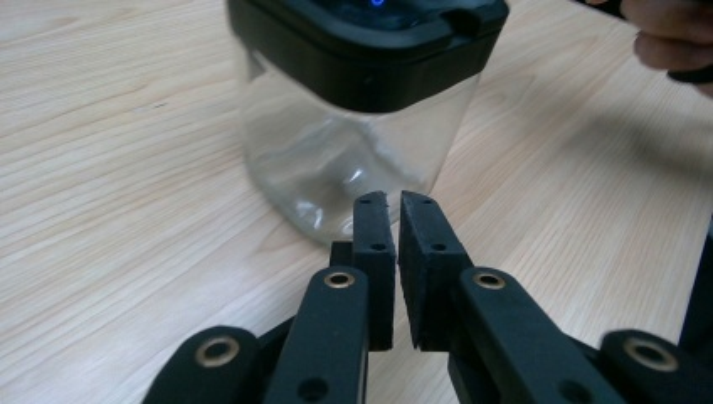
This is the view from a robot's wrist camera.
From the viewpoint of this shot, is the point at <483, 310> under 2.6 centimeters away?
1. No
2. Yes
1.
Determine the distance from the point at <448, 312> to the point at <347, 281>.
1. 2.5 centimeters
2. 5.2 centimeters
1.
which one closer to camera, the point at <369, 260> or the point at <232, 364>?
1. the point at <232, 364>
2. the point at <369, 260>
1.
